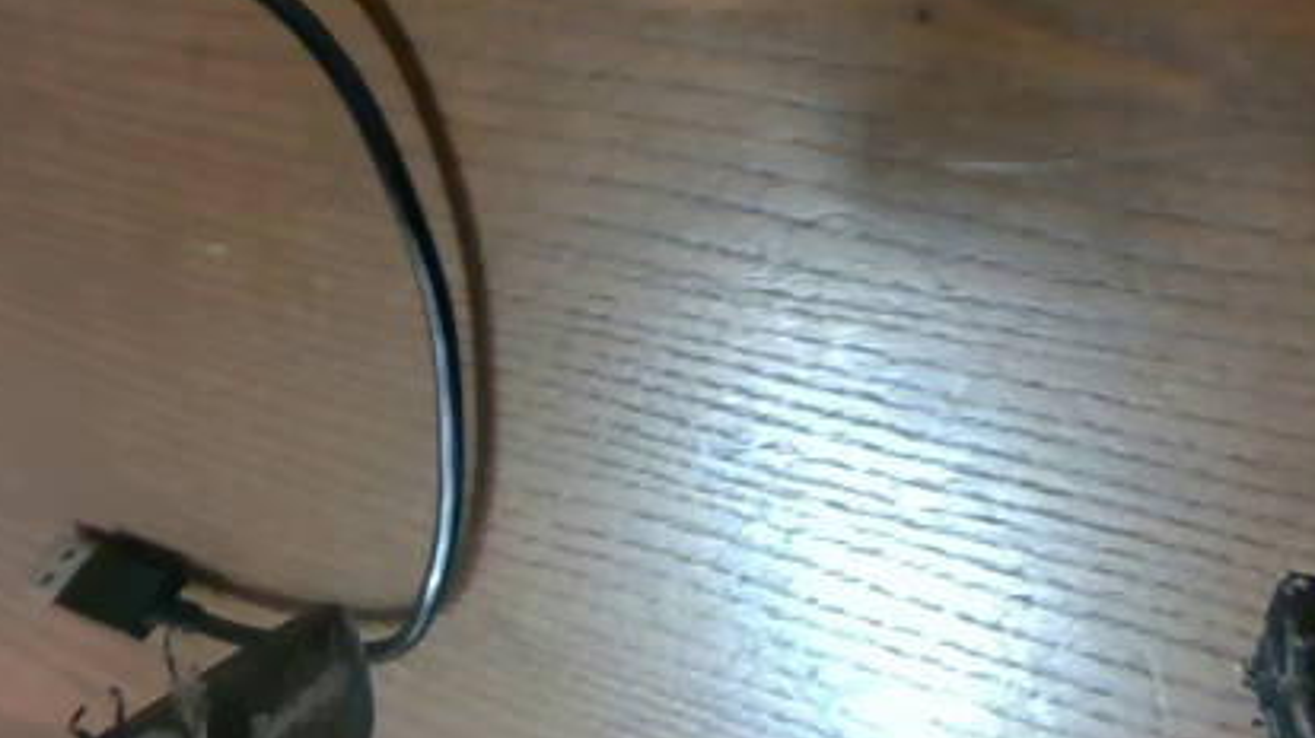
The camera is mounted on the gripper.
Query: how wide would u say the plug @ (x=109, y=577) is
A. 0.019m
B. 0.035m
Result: A. 0.019m
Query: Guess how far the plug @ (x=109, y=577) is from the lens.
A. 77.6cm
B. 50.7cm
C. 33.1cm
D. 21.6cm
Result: D. 21.6cm
